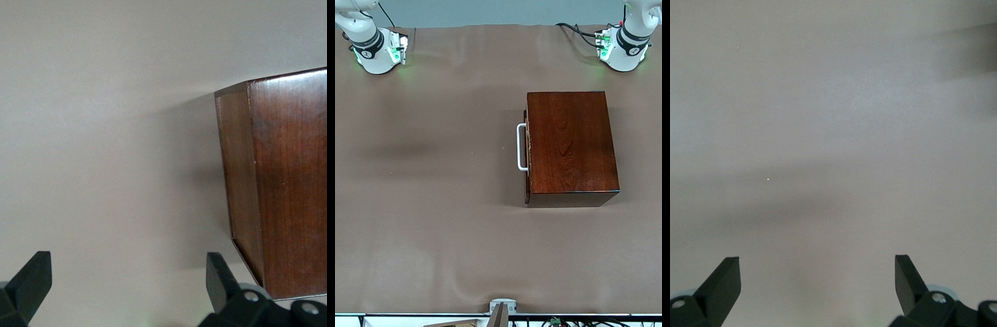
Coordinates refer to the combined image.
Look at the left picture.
the box near column 301, row 184 left-right relation to gripper: right
Tool tip up/down in camera frame to the box near column 301, row 184: up
measured depth of the box near column 301, row 184 (inches): 15
